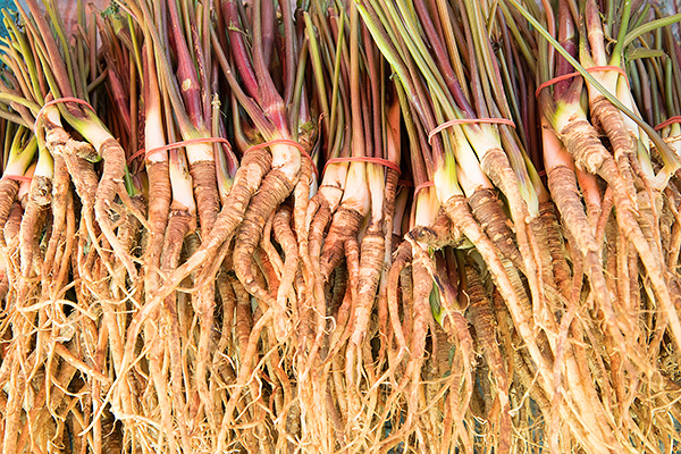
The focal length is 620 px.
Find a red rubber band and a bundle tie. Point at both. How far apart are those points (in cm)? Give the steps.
Red rubber band: at (578, 74), depth ≈ 45.9 cm
Bundle tie: at (468, 123), depth ≈ 44.7 cm
Difference across the image ≈ 9.2 cm
Depth difference = 45.9 - 44.7 = 1.2 cm
Total distance = √(difference across the image² + depth difference²) = √(9.2² + 1.2²) = 9.3 cm
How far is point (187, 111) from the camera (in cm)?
49.3
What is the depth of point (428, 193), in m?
0.469
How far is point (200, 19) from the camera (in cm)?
51.4
